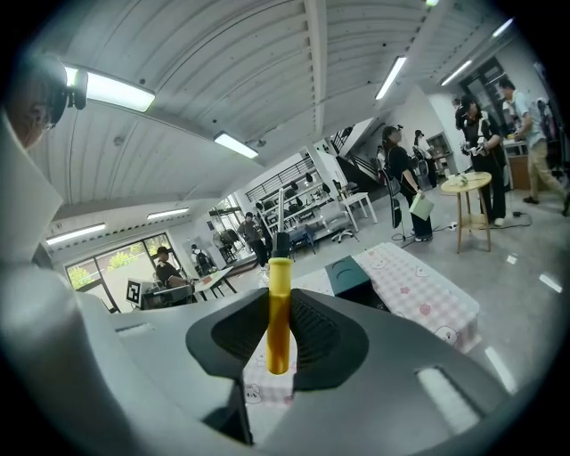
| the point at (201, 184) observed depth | 3.05 meters |
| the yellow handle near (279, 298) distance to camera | 0.10 meters |
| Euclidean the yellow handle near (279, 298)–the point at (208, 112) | 2.22 meters |
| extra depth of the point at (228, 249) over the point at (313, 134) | 1.77 meters |
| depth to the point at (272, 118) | 2.13 meters |
